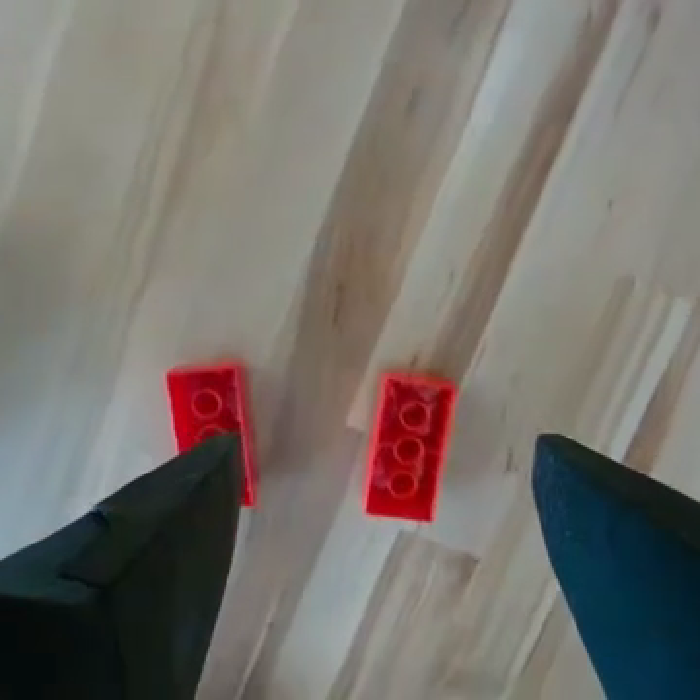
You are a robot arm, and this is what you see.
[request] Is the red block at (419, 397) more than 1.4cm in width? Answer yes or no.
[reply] yes
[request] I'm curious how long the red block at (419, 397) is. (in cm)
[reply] around 6.5cm
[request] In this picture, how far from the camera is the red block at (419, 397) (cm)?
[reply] Its depth is about 28.3cm.
